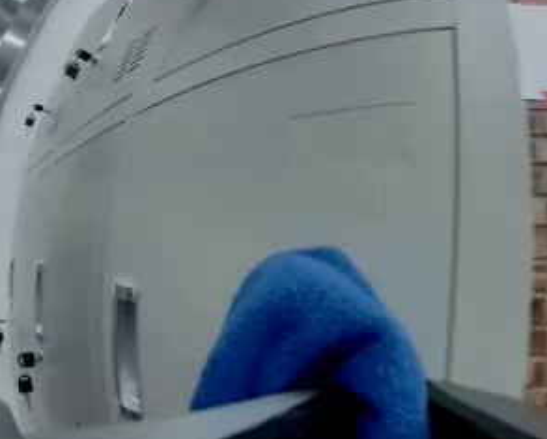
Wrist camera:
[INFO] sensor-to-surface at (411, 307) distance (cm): 10
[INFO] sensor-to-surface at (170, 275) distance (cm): 19
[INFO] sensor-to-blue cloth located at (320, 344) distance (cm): 8
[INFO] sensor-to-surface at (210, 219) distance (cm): 18
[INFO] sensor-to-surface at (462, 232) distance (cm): 9
